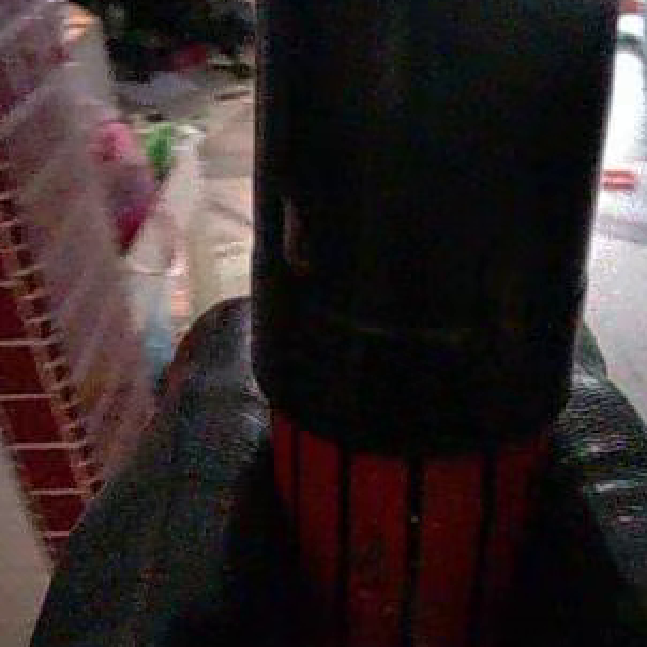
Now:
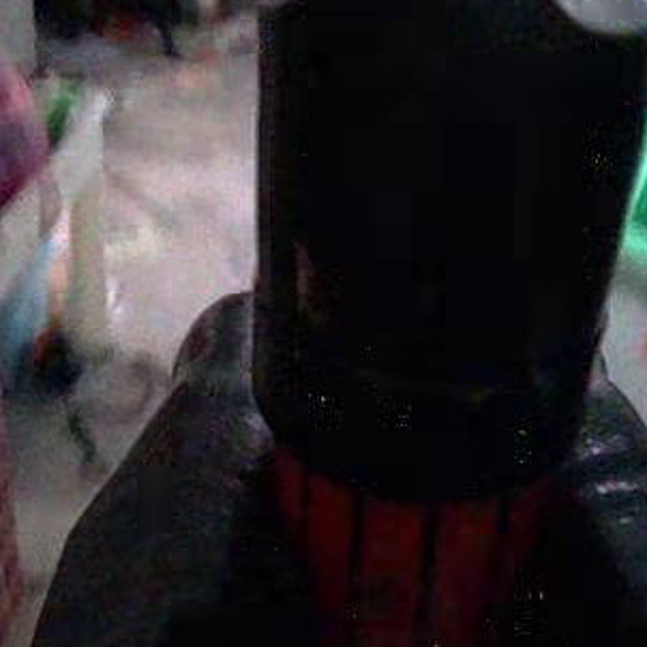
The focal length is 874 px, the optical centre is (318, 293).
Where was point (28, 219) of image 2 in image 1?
[152, 254]
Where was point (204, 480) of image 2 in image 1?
on the gripper
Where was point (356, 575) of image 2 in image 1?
on the gripper
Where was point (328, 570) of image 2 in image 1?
on the gripper
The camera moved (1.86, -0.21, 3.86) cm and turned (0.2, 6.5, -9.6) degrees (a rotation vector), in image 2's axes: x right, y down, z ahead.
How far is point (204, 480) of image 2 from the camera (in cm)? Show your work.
Same point in image 1: it moves with the camera, so can't triangulate
Depth by eye: about 6.1 cm
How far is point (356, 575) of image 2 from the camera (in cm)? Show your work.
Same point in image 1: it moves with the camera, so can't triangulate
Depth by eye: about 6.4 cm
